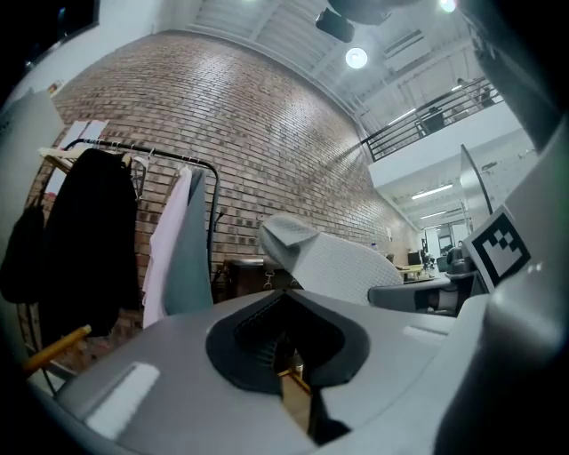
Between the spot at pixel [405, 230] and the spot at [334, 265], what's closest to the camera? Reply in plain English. Of the two, the spot at pixel [405, 230] and the spot at [334, 265], the one nearest the camera is the spot at [334, 265].
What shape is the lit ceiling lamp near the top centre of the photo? Round
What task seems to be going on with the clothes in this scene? No clear task is visible; the clothes are just hanging on a rack in front of the gripper.
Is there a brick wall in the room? Yes, there is.
